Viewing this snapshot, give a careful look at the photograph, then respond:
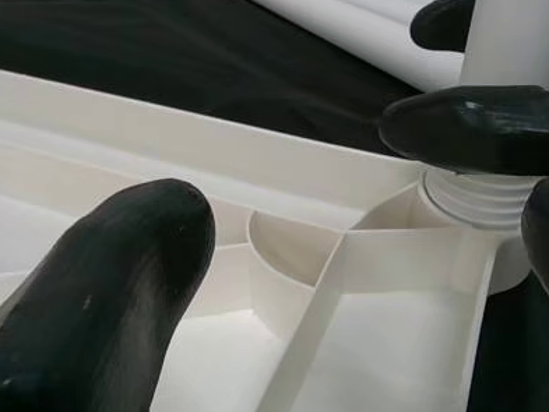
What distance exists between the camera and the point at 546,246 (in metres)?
0.092

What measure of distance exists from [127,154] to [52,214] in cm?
4.4

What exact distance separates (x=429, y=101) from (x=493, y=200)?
2.13 inches

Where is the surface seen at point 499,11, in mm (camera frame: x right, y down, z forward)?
(75, -65, 179)

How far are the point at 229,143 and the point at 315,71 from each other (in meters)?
0.186

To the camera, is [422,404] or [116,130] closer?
[422,404]

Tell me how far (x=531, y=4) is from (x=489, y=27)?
0.052 feet

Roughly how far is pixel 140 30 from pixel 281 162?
295 mm

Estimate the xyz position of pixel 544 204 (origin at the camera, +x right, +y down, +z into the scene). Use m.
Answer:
(0.045, 0.000, 0.092)

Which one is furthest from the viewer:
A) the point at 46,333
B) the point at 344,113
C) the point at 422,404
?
the point at 344,113

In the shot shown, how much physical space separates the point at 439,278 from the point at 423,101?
0.245 feet

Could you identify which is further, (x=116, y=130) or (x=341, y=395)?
(x=116, y=130)

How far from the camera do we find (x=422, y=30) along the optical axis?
24.5cm

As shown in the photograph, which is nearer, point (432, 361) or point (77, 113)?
point (432, 361)

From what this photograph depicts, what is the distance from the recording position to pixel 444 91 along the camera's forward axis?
0.524 feet

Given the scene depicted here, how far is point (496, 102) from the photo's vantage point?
151 mm

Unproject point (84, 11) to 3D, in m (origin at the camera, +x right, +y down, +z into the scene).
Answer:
(-0.166, -0.170, 0.496)

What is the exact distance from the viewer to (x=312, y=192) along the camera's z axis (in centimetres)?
24.6

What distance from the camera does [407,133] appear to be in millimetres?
170

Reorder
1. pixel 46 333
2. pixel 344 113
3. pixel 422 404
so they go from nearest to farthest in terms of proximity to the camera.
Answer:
pixel 46 333
pixel 422 404
pixel 344 113

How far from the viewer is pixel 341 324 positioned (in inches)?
7.86

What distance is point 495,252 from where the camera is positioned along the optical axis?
19.9cm

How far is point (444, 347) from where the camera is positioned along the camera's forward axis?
0.189 metres
